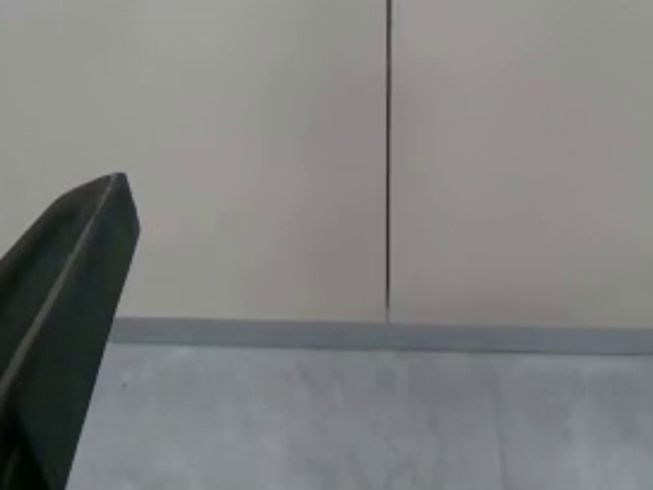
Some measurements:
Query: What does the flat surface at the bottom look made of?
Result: concrete or stone-like tile
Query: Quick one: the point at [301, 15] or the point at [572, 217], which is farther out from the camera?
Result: the point at [572, 217]
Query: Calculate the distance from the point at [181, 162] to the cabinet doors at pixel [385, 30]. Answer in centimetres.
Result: roughly 22.7 cm
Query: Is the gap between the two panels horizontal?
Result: No, it's vertical
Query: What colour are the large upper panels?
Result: beige or light greyish
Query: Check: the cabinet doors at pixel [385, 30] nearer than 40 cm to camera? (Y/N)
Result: N
